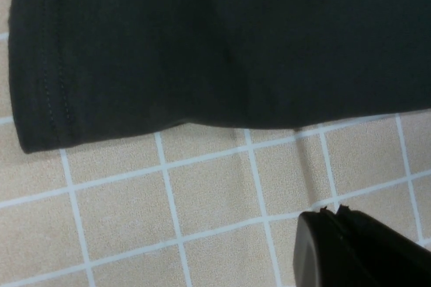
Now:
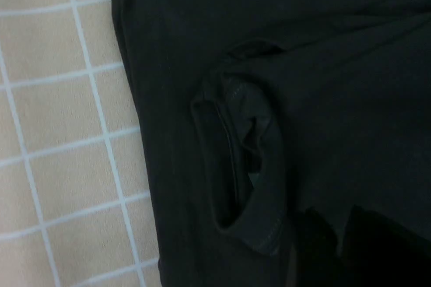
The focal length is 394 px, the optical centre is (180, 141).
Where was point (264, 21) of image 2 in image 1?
out of view
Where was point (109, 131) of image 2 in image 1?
out of view
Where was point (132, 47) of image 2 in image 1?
out of view
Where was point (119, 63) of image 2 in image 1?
out of view
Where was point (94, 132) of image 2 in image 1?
out of view
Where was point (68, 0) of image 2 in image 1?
out of view
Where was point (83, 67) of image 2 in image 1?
out of view
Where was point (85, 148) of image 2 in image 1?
out of view
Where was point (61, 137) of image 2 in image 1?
out of view
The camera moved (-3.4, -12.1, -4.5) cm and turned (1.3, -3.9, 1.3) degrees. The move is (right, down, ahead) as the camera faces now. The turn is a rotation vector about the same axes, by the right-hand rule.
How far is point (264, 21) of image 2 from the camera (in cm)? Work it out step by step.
In image 1: out of view, so can't triangulate
Depth by eye ≈ 24.7 cm
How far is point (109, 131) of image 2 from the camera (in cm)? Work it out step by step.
In image 1: out of view, so can't triangulate
Depth by eye ≈ 23.8 cm
